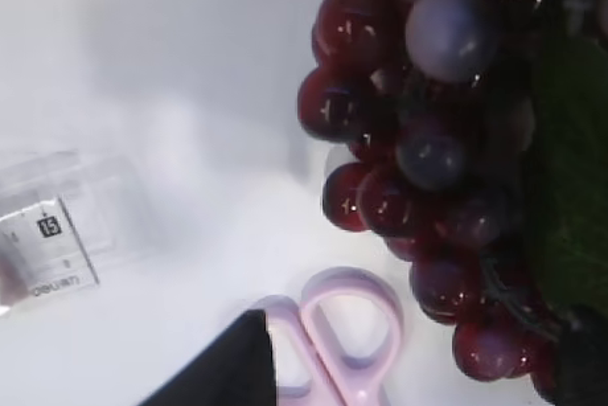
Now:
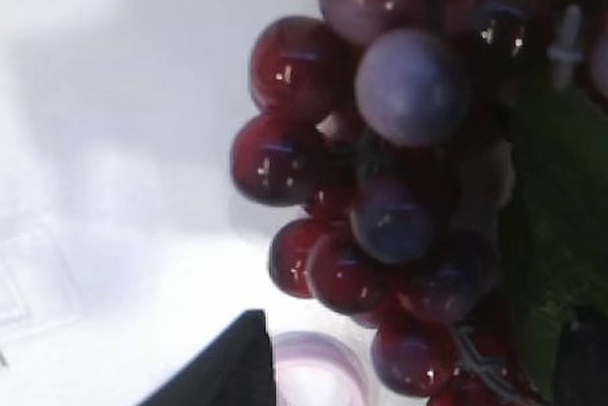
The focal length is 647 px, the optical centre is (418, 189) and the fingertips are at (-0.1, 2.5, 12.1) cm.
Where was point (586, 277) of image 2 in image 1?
[595, 199]
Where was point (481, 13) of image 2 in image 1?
out of view
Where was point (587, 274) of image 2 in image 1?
[596, 197]
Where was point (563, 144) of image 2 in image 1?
[576, 84]
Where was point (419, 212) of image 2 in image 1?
[454, 144]
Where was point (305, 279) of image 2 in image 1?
[355, 210]
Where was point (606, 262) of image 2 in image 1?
out of view
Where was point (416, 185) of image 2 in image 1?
[452, 123]
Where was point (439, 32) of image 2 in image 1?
out of view
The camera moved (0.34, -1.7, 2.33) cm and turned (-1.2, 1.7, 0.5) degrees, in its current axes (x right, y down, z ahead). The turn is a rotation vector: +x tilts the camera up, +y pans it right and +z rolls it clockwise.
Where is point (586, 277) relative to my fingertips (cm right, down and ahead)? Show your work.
Match in image 1: (595, 199)
Lens distortion: small
With the camera's turn undone = (595, 199) rotated by (1.2, -1.7, -0.5) degrees = (575, 184)
Shift in y = 184 - 277 = -93 px
Pixels from centre = 184 - 189 = -5 px
Depth = (focal length × move down - pixels from centre × move ahead) / shift = (647 × (-1.7) - (-5) × 2.33) / (-93) = (-1099.9 - (-11.65)) / (-93) = -1088.25 / (-93) = 11.7 cm
Right of the camera = (x - centre x) × depth / focal length = (586 - 418) × 11.7 / 647 = 3.0 cm
Down from the camera = (y - centre y) × depth / focal length = (277 - 189) × 11.7 / 647 = 1.6 cm
From the fingertips = (right, down, depth) - fingertips = (3.0, 1.6, 11.7) - (-0.1, 2.5, 12.1) = (3.1, -0.9, -0.4) cm
Would the fingertips close on that exact spot? maybe
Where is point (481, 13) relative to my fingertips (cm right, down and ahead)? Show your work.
Match in image 1: out of view, so can't triangulate
Depth by eye ≈ 10.7 cm
Right of the camera = (x - centre x) × depth / focal length = (481 - 418) × 10.7 / 647 = 1.0 cm
Down from the camera = (y - centre y) × depth / focal length = (13 - 189) × 10.7 / 647 = -2.9 cm
From the fingertips = (right, down, depth) - fingertips = (1.0, -2.9, 10.7) - (-0.1, 2.5, 12.1) = (1.1, -5.4, -1.4) cm
Would the fingertips close on that exact spot? no
